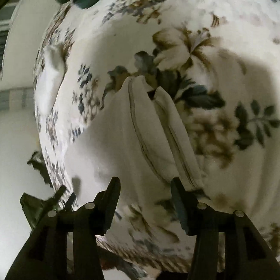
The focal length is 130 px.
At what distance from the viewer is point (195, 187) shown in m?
0.155

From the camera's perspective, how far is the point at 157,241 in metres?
0.229

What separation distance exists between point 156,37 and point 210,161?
0.231m

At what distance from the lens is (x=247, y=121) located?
12.5 cm

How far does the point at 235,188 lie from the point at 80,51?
54.0cm

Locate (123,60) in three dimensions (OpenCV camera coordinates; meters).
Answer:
(-0.036, -0.165, 0.237)

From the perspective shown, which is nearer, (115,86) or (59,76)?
(115,86)

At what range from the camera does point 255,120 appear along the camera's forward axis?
0.385 ft

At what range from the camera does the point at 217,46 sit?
0.131 metres

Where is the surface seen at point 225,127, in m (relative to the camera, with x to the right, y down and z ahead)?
(0.111, -0.017, 0.145)

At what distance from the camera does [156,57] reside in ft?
0.640

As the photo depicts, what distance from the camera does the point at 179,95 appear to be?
181 mm

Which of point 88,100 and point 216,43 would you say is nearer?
point 216,43

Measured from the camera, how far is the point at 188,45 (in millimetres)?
158

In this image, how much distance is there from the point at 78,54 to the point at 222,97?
0.451m

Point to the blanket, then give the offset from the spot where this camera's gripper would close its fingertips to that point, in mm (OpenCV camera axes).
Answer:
(243, 75), offset (128, -128, -10)

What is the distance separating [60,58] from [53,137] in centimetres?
37.4

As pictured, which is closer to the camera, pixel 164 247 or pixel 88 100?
pixel 164 247
